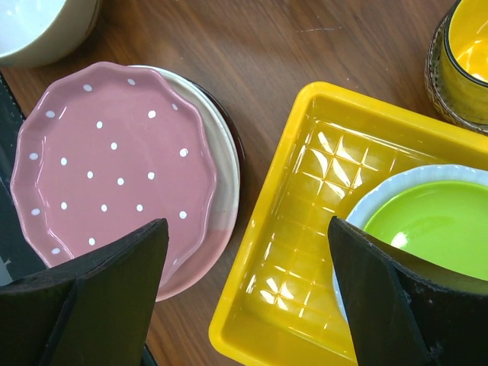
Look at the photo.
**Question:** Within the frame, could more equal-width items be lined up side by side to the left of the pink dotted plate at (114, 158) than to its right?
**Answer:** No.

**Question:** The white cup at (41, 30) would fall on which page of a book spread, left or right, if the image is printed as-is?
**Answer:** Left.

